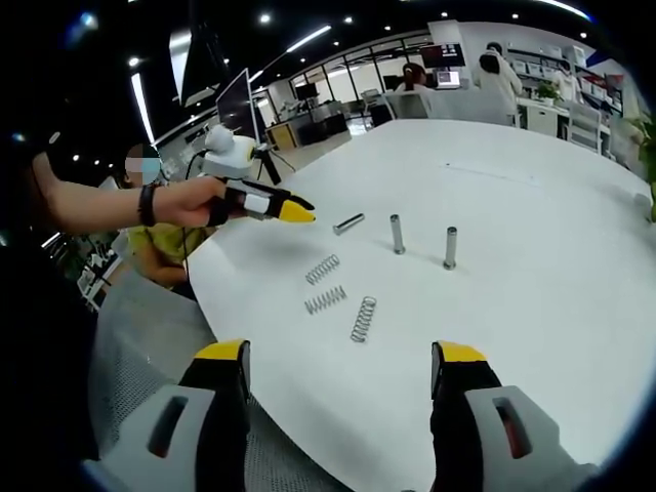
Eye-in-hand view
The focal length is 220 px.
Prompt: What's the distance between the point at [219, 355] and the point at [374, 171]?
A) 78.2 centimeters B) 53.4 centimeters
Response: B)

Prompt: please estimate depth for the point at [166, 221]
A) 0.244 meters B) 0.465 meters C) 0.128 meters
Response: A)

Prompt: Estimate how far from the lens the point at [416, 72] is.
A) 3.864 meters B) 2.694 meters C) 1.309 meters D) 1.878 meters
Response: C)

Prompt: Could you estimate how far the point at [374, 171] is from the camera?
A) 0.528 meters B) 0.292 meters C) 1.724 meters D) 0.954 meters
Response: A)

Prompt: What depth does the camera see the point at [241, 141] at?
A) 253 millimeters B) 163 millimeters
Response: A)

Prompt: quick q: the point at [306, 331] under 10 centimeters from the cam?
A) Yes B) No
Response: B)

